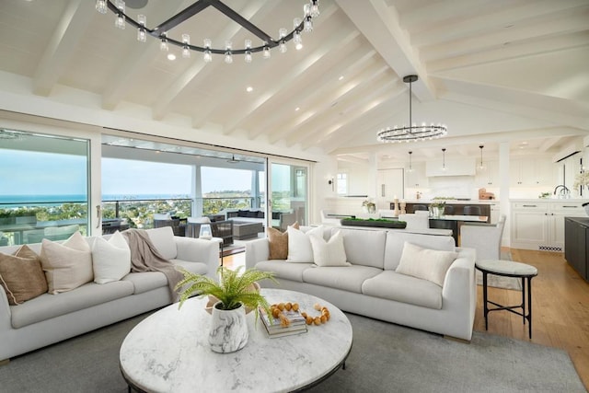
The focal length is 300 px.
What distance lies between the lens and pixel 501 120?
21.3ft

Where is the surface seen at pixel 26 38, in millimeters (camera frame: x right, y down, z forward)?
(-2615, -1543, 2895)

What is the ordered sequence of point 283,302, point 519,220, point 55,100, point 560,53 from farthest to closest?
1. point 519,220
2. point 560,53
3. point 55,100
4. point 283,302

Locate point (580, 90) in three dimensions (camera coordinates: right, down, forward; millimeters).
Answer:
(4372, -1619, 4543)

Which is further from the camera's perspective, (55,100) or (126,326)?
(55,100)

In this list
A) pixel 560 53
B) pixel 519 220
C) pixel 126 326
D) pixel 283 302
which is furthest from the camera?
pixel 519 220

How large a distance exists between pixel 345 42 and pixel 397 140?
2.64m

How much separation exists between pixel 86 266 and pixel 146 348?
1668 mm

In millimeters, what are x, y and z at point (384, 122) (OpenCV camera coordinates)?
(2439, -2001, 8070)

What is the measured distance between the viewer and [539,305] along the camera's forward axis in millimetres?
3357

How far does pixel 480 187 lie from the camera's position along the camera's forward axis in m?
10.1

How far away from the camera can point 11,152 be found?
3387mm

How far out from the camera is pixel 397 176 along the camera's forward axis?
38.1 ft

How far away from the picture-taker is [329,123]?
701cm

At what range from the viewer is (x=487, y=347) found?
2.43 m

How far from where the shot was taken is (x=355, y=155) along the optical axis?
10.2 metres

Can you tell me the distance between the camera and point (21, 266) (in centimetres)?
250

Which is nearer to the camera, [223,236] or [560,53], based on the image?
[560,53]

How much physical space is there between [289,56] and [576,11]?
3.58 metres

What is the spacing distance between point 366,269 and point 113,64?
149 inches

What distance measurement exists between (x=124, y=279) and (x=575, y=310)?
187 inches

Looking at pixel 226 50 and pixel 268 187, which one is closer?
pixel 226 50

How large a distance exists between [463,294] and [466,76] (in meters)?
4.87
